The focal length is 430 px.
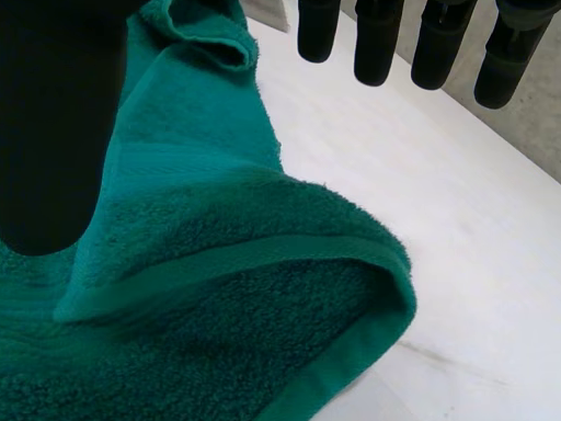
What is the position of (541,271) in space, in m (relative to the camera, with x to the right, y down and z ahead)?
(0.231, 0.054, 0.367)

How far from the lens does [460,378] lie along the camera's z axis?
0.762 feet

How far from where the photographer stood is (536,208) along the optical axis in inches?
18.59

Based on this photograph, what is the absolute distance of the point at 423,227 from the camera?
0.33 metres

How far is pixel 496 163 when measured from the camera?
1.702 feet

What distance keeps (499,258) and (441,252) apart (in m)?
0.07

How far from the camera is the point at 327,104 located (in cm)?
41.1

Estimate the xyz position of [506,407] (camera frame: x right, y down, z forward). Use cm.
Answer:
(12.7, 11.1, 23.3)

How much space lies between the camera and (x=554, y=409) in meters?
0.25

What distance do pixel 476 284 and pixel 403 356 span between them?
0.374ft

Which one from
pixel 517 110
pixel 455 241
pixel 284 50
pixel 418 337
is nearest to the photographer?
pixel 418 337

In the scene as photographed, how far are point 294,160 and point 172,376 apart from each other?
0.21 meters

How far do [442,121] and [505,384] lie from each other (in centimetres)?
37.1

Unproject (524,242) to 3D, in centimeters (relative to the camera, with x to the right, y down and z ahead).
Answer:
(22.9, 3.0, 39.2)

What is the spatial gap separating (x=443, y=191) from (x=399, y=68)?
0.984 ft

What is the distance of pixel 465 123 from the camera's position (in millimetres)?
582

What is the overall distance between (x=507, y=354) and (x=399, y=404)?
109 millimetres

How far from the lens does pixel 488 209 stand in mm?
407

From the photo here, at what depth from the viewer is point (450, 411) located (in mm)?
213

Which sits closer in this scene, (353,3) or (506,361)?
(506,361)

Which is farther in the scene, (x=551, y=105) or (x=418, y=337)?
(x=551, y=105)

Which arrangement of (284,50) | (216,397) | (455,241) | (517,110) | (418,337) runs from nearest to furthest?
(216,397), (418,337), (455,241), (284,50), (517,110)

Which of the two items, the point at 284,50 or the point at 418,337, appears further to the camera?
the point at 284,50
